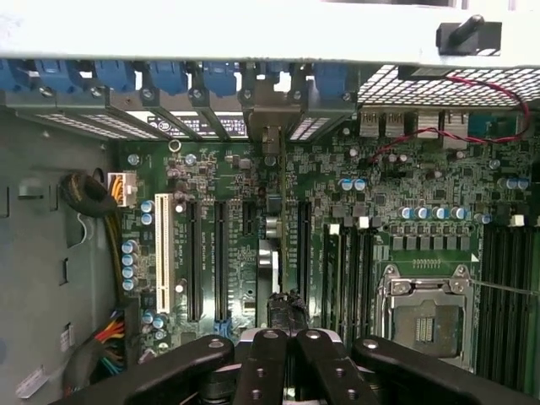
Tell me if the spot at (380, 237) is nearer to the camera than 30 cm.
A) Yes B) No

A

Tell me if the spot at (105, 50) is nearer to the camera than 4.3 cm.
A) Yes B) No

B

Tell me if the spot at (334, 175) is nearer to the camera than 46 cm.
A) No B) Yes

B

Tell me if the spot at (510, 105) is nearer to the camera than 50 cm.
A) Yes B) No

A

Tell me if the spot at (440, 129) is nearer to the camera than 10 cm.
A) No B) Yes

A

